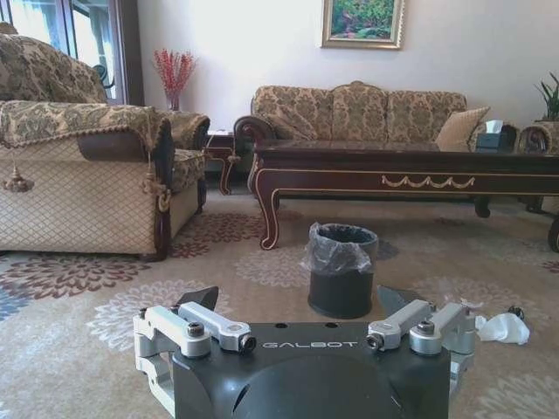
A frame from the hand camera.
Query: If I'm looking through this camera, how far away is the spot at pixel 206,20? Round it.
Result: roughly 3.3 m
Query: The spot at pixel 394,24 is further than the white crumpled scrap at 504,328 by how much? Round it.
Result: roughly 2.3 m
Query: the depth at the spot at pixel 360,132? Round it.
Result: roughly 3.3 m
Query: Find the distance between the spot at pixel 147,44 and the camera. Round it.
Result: roughly 3.4 m
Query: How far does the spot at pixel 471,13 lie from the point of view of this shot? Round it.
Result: roughly 3.3 m
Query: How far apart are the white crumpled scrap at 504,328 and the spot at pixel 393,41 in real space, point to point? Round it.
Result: roughly 3.1 m
